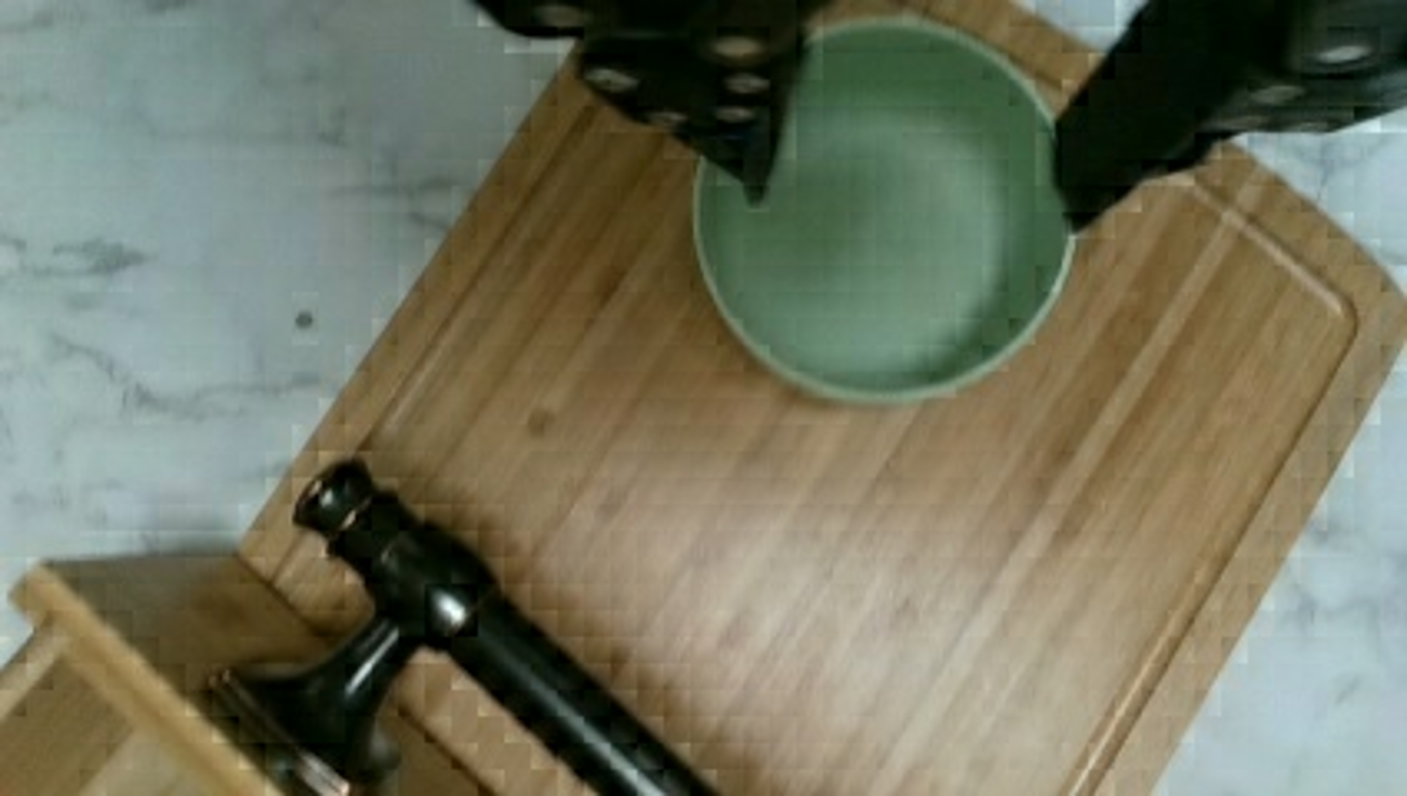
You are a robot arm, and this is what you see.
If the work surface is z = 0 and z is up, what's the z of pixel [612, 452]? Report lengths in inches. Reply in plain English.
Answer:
Its height is 0.7 in.
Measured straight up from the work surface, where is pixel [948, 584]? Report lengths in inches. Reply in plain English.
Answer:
Its height is 0.8 in.
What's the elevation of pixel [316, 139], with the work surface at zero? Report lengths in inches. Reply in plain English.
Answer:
It's 0.0 in up.
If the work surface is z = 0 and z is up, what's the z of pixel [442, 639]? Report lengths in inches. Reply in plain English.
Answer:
It's 3.6 in up.
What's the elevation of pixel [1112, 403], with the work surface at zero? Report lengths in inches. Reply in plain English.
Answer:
It's 0.7 in up.
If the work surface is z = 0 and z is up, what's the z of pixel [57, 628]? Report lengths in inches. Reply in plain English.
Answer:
It's 4.8 in up.
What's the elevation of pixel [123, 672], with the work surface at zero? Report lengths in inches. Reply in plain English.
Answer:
Its height is 4.8 in.
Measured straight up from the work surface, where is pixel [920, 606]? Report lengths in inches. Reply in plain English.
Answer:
It's 0.8 in up.
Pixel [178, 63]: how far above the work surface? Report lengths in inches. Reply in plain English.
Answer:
Its height is 0.0 in.
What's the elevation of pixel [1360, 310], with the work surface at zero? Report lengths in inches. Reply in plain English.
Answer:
It's 0.7 in up.
